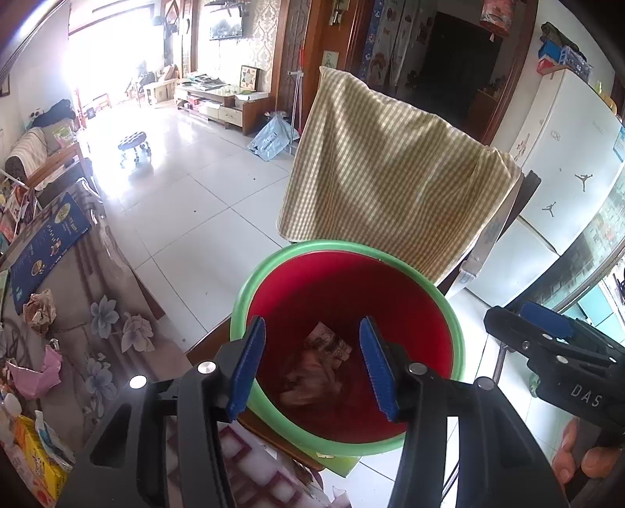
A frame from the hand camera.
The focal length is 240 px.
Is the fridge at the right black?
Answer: No, it's white.
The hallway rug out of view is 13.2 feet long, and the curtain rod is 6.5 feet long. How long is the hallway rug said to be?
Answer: 13.2 feet
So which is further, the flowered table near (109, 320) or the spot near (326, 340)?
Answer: spot near (326, 340)
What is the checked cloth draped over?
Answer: The back of a chair.
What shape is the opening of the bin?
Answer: The opening of the bin is round.
